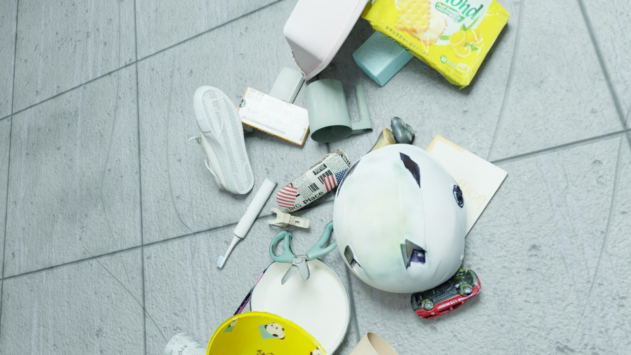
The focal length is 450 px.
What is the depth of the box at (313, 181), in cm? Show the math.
Edge pixels: (281, 208), (348, 158)
True span ~ 16.3 cm
Apparent span = sqrt((348 - 281)**2 + (208 - 158)**2) = 84 px
Depth = focal length * true span / apparent span = 450 * 16.3 / 84 = 87.3 cm
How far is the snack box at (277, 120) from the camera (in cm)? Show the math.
Edge pixels: (240, 103), (308, 129)
True span ~ 15.4 cm
Apparent span = sqrt((308 - 240)**2 + (129 - 103)**2) = 73 px
Depth = focal length * true span / apparent span = 450 * 15.4 / 73 = 94.9 cm
